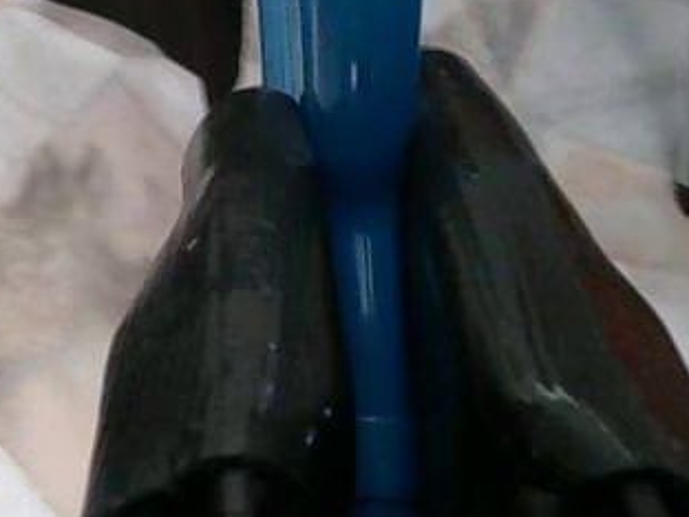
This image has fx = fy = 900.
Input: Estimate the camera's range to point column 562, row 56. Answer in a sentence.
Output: Its depth is about 109.6 cm.
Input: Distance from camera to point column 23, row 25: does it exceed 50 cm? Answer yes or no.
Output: yes
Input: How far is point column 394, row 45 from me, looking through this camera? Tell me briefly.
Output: Roughly 7.0 cm from the viewpoint.
